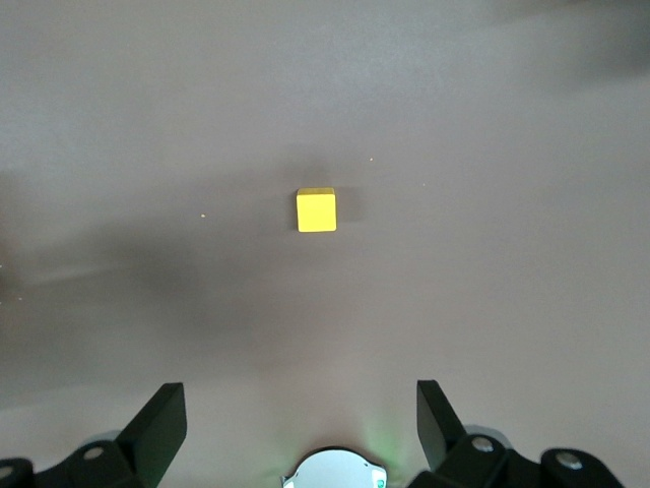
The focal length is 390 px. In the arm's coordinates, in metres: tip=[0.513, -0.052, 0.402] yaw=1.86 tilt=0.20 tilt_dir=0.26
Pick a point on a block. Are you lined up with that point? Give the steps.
Block: at (316, 210)
Where the gripper would land: (317, 206)
Error right in the image ≈ -0.002 m
Error up in the image ≈ -0.007 m
Image right, in the arm's axes = (cos(yaw), sin(yaw)) = (cos(1.86), sin(1.86)) = (-0.285, 0.958)
Image up, in the arm's axes = (-sin(yaw), cos(yaw)) = (-0.958, -0.285)
Move = error right * image right + error up * image up = -0.002 * (-0.285, 0.958) + (-0.007) * (-0.958, -0.285) = (0.007, 0.000) m
Target = tip + move = (0.513, -0.052) + (0.007, 0.000) = (0.520, -0.052) m
Length of the move = sqrt(0.007^2 + 0.000^2) = 0.007 m
Lined up (within 0.02 m)? 0.007 < 0.02, so yes
